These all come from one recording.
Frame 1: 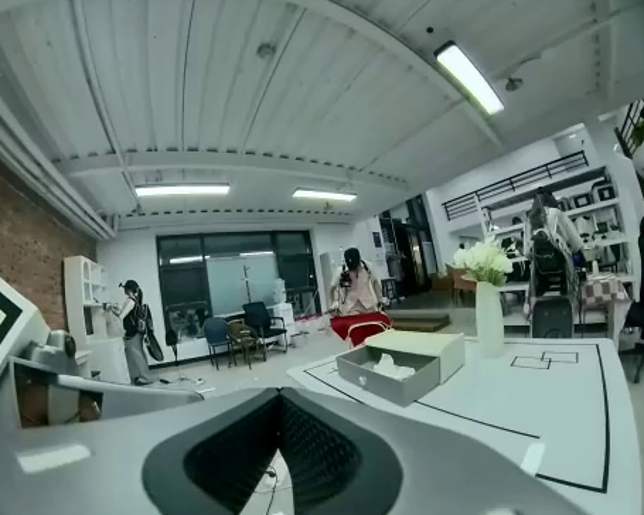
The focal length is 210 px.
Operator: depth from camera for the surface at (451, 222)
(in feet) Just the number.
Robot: 16.1
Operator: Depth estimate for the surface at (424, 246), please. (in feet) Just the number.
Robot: 17.1
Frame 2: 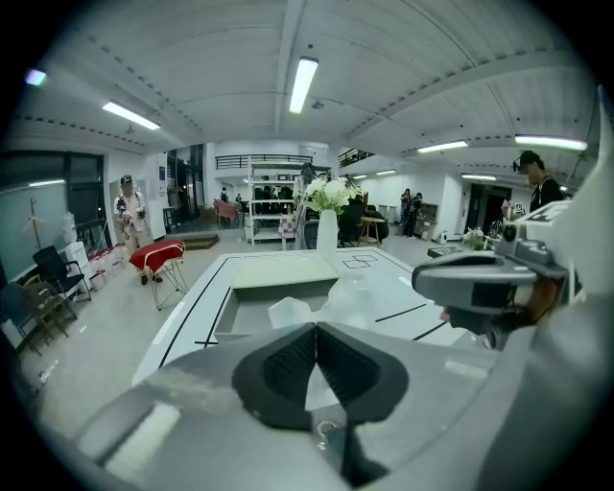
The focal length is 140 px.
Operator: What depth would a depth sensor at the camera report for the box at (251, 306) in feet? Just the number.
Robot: 1.0
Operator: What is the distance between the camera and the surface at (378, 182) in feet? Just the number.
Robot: 16.9
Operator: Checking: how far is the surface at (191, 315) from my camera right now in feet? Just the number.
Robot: 0.8
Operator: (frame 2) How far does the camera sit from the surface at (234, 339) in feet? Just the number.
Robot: 0.6
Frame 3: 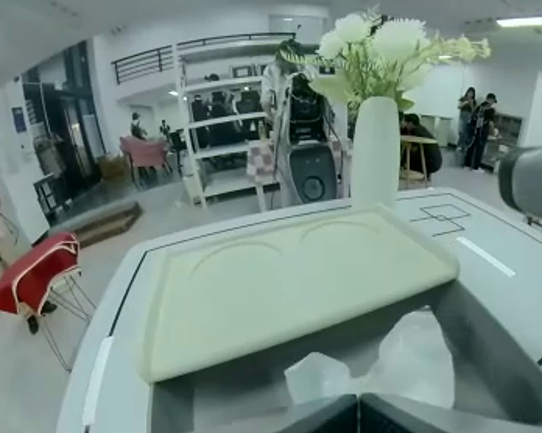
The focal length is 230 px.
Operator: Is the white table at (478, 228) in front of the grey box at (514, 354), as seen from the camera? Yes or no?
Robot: no
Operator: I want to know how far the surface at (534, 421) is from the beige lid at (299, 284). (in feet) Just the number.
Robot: 0.6
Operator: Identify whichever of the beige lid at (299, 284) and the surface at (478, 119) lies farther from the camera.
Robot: surface at (478, 119)
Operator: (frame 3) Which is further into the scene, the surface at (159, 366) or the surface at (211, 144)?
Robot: surface at (211, 144)
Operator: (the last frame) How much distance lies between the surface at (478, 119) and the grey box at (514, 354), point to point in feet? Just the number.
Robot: 16.7
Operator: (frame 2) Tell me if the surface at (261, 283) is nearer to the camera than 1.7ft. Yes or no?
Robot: yes
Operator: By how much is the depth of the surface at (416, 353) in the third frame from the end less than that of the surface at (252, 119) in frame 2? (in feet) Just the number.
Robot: 5.9
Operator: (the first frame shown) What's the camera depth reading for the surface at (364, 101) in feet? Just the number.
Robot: 6.5
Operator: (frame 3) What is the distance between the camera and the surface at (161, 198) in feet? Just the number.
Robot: 12.0
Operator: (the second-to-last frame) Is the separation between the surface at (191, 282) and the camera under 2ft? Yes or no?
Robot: no
